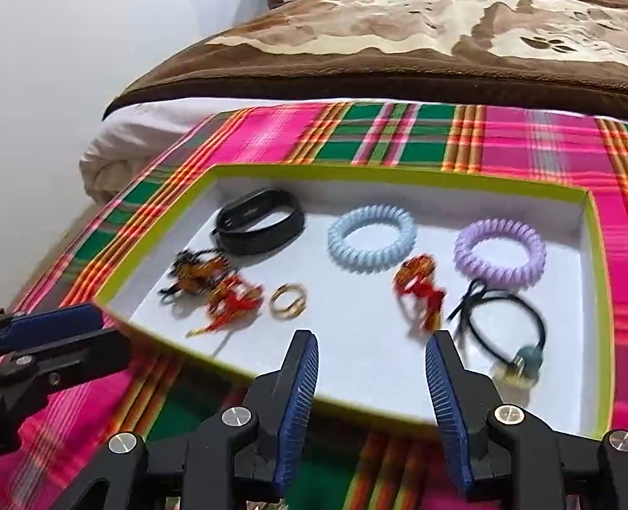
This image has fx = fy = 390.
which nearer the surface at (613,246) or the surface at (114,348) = The surface at (114,348).
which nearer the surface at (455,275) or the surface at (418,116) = The surface at (455,275).
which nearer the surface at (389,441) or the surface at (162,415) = The surface at (389,441).
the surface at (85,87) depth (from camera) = 125 cm.
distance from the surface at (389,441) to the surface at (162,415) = 12 cm.
